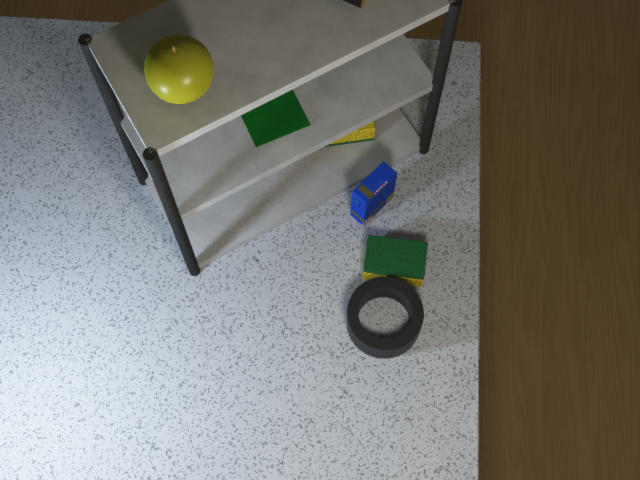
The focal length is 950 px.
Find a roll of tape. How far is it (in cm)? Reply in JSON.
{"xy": [386, 291], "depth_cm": 135.6}
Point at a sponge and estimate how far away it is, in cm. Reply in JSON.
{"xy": [395, 259], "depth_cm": 136.2}
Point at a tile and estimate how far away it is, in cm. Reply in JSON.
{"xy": [275, 119], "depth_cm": 126.0}
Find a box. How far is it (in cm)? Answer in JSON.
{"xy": [373, 193], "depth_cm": 134.8}
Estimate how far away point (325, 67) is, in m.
1.08
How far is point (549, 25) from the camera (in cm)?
248.8
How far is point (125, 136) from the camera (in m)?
1.30
